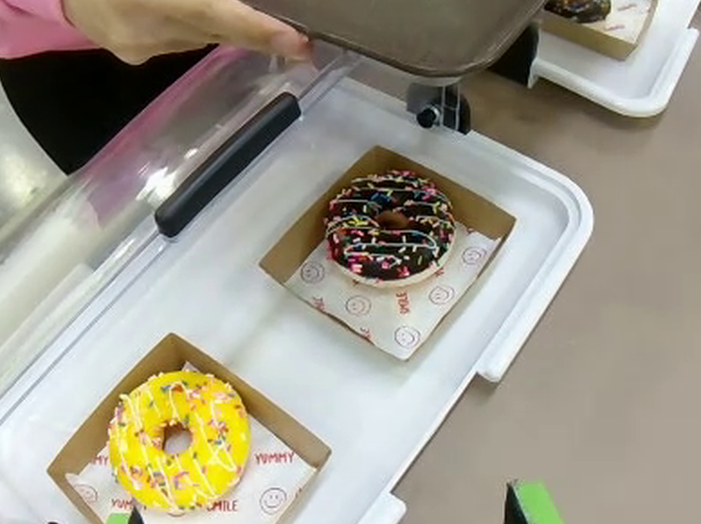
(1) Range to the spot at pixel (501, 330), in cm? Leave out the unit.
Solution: 42.8
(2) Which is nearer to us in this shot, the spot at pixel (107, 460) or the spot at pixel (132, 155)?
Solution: spot at pixel (132, 155)
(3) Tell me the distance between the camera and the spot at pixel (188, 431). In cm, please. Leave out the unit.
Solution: 40.0
